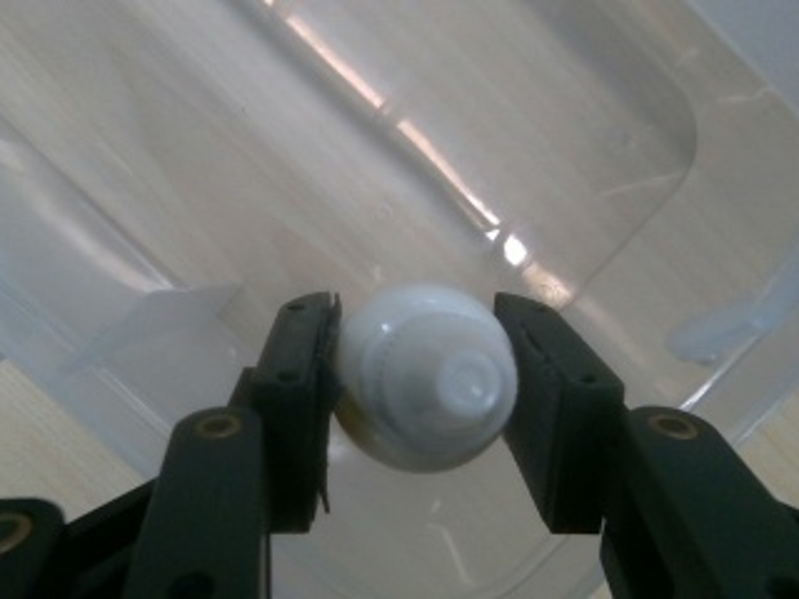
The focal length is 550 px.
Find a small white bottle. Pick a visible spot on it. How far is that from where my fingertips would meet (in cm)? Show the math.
Where the fingertips would meet: pixel (403, 331), depth ≈ 11.2 cm
Small white bottle: pixel (430, 380), depth ≈ 7.9 cm
Ahead = object depth - fingertip depth = 7.9 - 11.2 = -3.3 cm
Right of the fingertips ≈ 0.1 cm
Down from the fingertips ≈ 0.5 cm
Total distance = √(ahead² + right² + down²) = √((-3.3)² + 0.1² + 0.5²) = 3.3 cm
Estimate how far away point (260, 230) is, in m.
0.20
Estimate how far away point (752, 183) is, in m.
0.20
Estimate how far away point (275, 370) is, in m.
0.08
